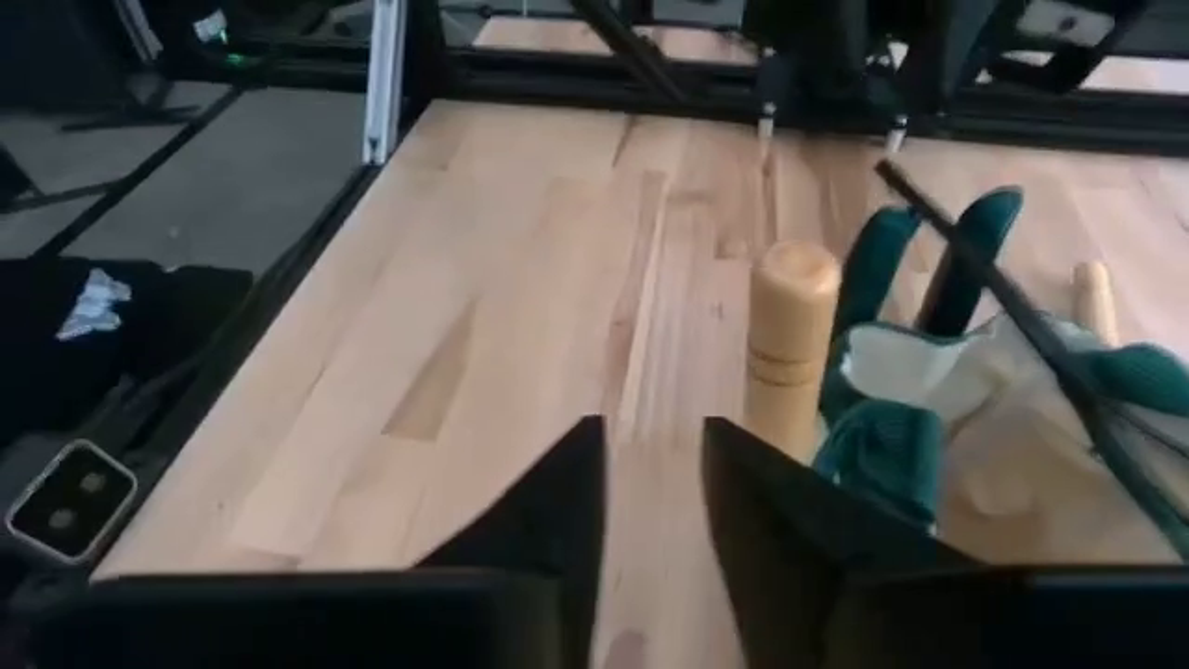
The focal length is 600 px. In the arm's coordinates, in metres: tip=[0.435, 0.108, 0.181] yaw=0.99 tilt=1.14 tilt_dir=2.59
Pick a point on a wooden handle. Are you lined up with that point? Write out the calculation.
Wooden handle: pixel (1100, 294)
Going straight down, the gripper lands: below the picture
Offset right in the picture ≈ 0.283 m
Offset up in the picture ≈ 0.213 m
Picture right, in the arm's axes = (cos(yaw), sin(yaw)) = (cos(0.99), sin(0.99)) = (0.549, 0.836)
Picture up, in the arm's axes = (-sin(yaw), cos(yaw)) = (-0.836, 0.549)
Move = offset right * picture right + offset up * picture up = 0.283 * (0.549, 0.836) + 0.213 * (-0.836, 0.549) = (-0.023, 0.354) m
New position = tip + move = (0.435, 0.108) + (-0.023, 0.354) = (0.412, 0.462) m
Length of the move = sqrt((-0.023)^2 + 0.354^2) = 0.355 m
Lined up (within 0.02 m)? 0.355 >= 0.02, so no
